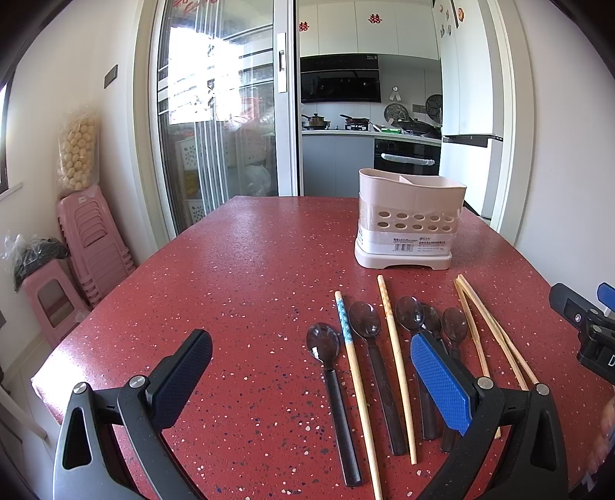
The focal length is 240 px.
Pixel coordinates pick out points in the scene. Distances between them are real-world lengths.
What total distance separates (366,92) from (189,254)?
2.438 metres

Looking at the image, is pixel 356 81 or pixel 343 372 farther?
pixel 356 81

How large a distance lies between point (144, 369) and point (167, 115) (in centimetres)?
102.5

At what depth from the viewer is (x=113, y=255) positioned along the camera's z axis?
39.83 inches

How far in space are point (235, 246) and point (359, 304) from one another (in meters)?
0.260

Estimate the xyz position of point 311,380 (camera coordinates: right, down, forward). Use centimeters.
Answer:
(0.1, 10.1, 18.8)

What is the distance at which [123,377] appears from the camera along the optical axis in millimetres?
167

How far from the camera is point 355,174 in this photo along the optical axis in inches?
78.35

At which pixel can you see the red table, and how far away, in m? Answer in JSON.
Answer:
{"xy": [231, 269], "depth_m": 0.346}

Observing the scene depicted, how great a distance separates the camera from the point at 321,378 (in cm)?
18.8

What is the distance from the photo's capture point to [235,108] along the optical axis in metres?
0.663

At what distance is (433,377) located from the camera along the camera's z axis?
7.9 centimetres

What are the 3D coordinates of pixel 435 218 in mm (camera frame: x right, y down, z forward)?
(173, -61, 291)

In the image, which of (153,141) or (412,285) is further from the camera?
(153,141)

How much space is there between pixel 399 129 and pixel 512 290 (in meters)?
2.257

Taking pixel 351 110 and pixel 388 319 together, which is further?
pixel 351 110

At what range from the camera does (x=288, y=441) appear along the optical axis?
0.138m

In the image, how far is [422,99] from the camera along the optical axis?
1797 mm
